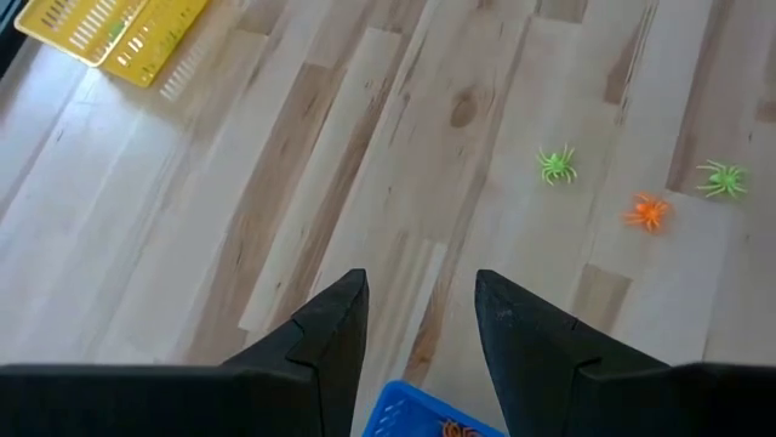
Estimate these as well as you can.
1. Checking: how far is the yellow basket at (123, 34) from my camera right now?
321 mm.
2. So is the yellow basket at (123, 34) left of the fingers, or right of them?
Left.
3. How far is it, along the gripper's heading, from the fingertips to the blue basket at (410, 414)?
108 mm.
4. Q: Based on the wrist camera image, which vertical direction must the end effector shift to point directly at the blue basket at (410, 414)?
Down.
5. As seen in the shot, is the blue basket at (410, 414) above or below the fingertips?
Below.
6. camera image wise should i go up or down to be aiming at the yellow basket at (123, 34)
Up.
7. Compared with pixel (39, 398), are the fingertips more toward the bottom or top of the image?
Top.
